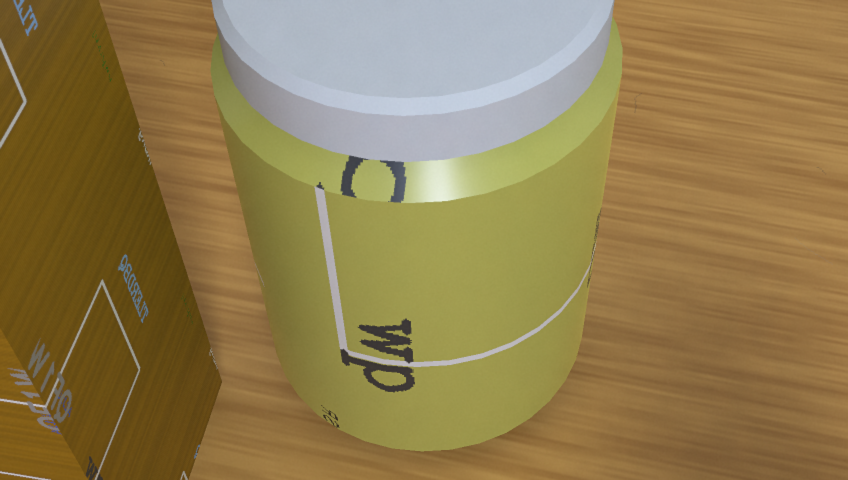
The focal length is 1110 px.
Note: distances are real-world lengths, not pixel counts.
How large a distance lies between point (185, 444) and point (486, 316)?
0.08 meters

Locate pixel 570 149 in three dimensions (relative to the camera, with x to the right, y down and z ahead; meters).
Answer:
(0.026, -0.016, 0.198)

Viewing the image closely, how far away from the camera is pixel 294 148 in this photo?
19.6 centimetres

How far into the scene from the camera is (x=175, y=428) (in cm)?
25.1

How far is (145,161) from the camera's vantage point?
215 millimetres

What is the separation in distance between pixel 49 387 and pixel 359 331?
0.211 feet

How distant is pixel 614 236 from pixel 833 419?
75mm

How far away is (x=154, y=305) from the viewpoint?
22.9 cm

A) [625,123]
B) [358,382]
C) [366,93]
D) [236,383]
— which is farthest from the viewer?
[625,123]

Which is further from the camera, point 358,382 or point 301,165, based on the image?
point 358,382

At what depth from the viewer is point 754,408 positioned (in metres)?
0.27

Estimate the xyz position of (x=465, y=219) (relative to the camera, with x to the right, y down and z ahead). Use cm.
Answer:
(0.7, -0.4, 19.7)

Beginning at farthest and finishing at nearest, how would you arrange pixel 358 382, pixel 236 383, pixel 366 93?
pixel 236 383 > pixel 358 382 > pixel 366 93

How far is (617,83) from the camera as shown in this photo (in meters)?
0.21

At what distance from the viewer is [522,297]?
0.732 ft

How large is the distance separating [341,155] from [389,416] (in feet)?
0.26

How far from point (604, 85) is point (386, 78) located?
0.05 metres

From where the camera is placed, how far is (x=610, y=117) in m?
0.21

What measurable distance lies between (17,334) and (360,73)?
6.8 cm

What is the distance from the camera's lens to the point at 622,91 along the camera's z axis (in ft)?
1.13

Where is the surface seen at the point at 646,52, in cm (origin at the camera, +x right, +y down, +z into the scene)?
(7.1, -6.0, 35.5)

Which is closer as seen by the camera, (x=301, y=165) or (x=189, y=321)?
(x=301, y=165)

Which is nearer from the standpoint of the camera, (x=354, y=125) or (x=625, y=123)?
(x=354, y=125)
